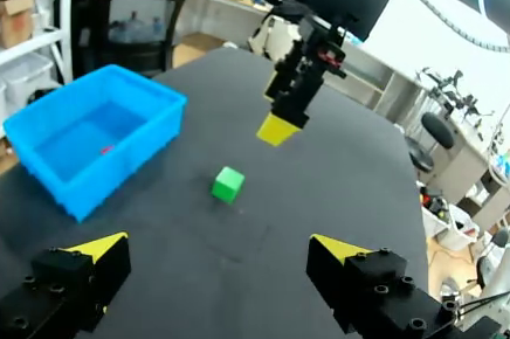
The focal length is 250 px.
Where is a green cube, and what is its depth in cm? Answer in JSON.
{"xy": [227, 185], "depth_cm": 31.2}
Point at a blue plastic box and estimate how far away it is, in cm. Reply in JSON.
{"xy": [87, 135], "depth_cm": 35.2}
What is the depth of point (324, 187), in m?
0.393
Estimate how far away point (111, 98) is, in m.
0.427
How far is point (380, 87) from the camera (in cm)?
226.5
